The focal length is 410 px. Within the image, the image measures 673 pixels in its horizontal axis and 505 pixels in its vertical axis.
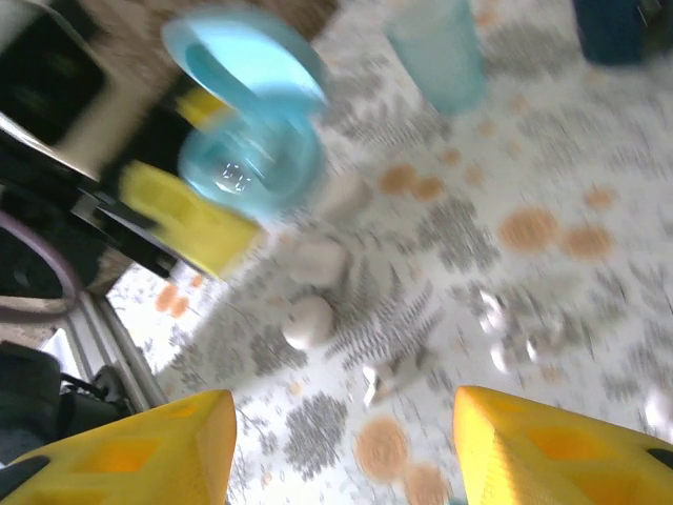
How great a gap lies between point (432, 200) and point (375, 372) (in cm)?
16.9

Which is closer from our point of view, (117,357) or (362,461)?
(362,461)

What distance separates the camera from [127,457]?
0.235 feet

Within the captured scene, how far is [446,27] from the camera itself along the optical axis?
1.130ft

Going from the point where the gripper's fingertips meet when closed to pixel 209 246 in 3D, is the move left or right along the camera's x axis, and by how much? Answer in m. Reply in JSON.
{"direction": "left", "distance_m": 0.051}

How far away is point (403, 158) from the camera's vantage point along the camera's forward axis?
43.2cm

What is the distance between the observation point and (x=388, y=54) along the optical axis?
557 mm

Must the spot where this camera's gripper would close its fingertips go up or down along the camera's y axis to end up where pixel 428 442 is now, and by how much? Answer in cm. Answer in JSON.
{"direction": "down", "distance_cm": 9.1}

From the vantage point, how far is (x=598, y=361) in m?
0.25

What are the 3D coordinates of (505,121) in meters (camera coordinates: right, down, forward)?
(0.156, -0.123, 0.385)

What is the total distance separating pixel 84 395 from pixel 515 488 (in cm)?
48.4

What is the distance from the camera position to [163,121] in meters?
0.20

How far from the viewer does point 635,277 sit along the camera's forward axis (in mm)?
259

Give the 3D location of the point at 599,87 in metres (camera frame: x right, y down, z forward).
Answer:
(0.223, -0.141, 0.348)

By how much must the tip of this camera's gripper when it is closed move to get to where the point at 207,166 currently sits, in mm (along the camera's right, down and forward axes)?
(-50, -67, 59)

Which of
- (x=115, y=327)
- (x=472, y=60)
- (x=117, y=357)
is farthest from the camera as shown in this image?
(x=115, y=327)

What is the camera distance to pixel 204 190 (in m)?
0.15

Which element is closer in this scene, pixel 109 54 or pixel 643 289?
pixel 643 289

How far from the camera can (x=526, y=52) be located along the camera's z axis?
1.372 ft

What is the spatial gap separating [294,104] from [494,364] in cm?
22.0

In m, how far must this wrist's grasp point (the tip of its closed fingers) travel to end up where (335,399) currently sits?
0.25

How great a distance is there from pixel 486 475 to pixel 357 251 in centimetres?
32.4

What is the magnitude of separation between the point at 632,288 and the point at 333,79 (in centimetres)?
48.2

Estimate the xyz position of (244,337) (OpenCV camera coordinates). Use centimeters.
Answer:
(-9.6, 8.6, 41.7)

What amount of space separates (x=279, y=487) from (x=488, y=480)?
0.932 ft

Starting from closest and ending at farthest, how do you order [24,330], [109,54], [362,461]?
[362,461] < [109,54] < [24,330]

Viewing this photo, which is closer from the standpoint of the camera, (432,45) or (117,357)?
(432,45)
